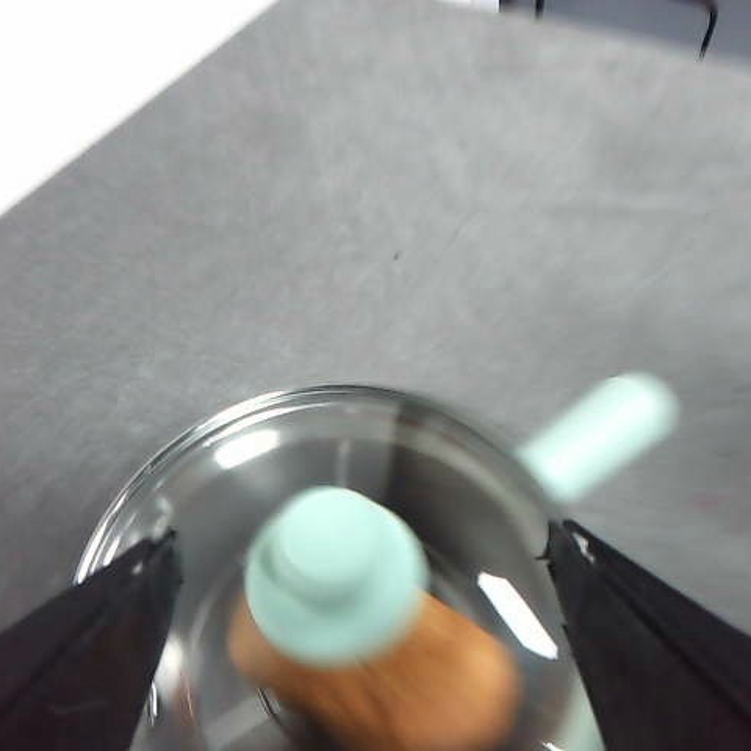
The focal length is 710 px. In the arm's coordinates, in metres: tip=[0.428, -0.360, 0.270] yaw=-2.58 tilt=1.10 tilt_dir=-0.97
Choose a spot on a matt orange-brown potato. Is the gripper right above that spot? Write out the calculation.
Matt orange-brown potato: pixel (396, 679)
Spot straight below the gripper: (403, 735)
Gap right in the image ≈ -0.002 m
Gap up in the image ≈ 0.014 m
Image right, in the arm's axes = (cos(yaw), sin(yaw)) = (cos(-2.58), sin(-2.58)) = (-0.846, -0.533)
Image up, in the arm's axes = (-sin(yaw), cos(yaw)) = (0.533, -0.846)
Move = gap right × image right + gap up × image up = -0.002 × (-0.846, -0.533) + 0.014 × (0.533, -0.846) = (0.009, -0.011) m
Target = tip + move = (0.428, -0.360) + (0.009, -0.011) = (0.437, -0.371) m
Length of the move = √(0.009² + (-0.011)²) = 0.014 m
Lined up (within 0.02 m)? 0.014 < 0.02, so yes
